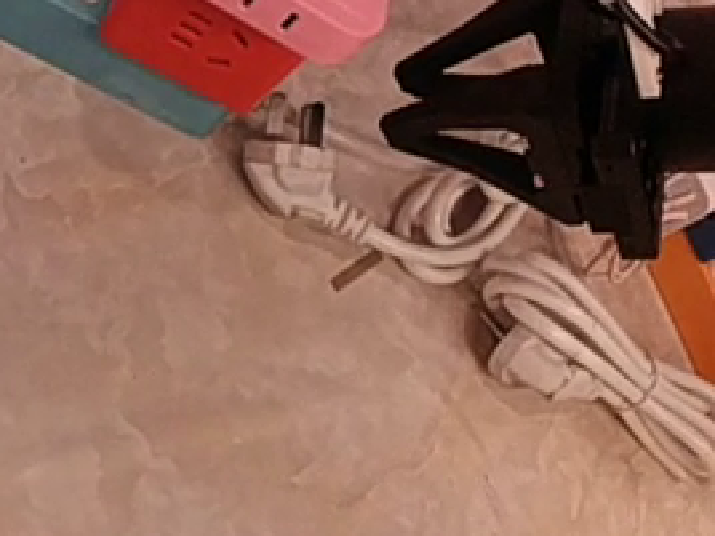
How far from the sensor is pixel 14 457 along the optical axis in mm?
262

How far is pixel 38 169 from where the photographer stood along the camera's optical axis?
301 mm

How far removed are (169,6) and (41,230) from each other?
0.274 feet

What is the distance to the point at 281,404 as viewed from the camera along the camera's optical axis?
328 millimetres

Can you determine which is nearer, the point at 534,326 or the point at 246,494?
the point at 246,494

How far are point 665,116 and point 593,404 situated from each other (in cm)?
18.3

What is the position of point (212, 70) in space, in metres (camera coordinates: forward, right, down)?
(0.300, -0.047, -0.064)

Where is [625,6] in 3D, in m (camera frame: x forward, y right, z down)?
(0.258, 0.078, -0.074)

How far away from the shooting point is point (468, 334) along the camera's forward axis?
1.304 feet

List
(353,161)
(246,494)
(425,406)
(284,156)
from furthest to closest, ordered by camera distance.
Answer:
1. (353,161)
2. (425,406)
3. (284,156)
4. (246,494)

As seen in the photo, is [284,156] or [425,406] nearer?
[284,156]

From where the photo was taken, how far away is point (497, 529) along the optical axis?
37.0 cm

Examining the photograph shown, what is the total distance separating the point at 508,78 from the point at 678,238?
0.222 metres

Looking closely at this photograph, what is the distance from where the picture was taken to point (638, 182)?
29.2 centimetres

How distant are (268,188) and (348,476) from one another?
10.8 centimetres

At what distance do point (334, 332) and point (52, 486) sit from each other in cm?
12.7

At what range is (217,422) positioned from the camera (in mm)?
309

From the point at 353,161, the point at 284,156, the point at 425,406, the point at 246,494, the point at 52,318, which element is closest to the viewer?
the point at 52,318

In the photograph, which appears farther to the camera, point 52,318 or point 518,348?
point 518,348

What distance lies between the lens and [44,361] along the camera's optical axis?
27.9cm

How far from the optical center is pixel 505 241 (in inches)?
16.82

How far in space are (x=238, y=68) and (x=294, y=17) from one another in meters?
0.050

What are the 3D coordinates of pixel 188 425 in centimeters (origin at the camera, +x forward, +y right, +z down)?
(30.2, -5.5, 5.2)
